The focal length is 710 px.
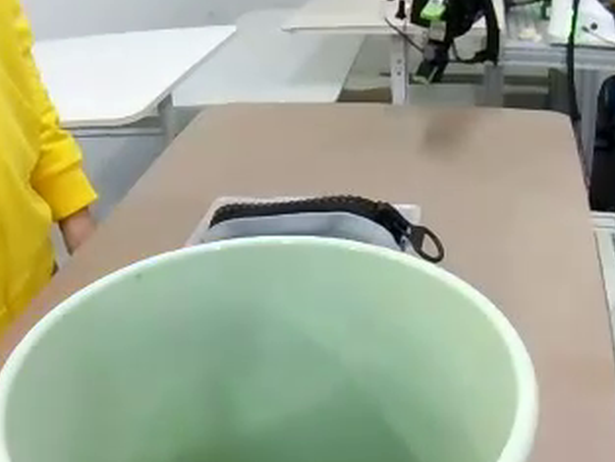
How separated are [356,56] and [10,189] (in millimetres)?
1648

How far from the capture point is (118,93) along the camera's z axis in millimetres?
1372

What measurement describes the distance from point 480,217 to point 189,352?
699 mm

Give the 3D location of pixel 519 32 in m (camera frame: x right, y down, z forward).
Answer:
(0.653, -0.614, 2.066)

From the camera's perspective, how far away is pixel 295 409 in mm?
138

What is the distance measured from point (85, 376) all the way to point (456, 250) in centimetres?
65.4

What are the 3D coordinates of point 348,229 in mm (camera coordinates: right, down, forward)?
(36, -2, 619)

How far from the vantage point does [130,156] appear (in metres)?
1.54

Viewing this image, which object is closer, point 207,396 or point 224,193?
point 207,396

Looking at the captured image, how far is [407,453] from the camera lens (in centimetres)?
13.0

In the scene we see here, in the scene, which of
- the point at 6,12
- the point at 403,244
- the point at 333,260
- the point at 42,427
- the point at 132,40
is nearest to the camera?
the point at 42,427

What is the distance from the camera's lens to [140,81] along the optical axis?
141.8 centimetres

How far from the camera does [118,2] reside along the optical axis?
3120 mm

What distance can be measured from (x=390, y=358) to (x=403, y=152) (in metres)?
0.84

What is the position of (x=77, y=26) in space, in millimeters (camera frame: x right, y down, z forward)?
(-969, -905, 2881)

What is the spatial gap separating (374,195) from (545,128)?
322 millimetres

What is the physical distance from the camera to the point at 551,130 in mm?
983

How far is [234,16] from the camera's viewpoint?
3.84 meters

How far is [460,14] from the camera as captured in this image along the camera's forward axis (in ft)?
3.00

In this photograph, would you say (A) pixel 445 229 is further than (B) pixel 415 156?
No

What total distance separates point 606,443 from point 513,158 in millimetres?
484

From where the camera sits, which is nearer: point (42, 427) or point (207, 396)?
point (42, 427)

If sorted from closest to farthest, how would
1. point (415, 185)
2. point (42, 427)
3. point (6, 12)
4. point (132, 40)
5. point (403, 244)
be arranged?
point (42, 427) → point (403, 244) → point (6, 12) → point (415, 185) → point (132, 40)
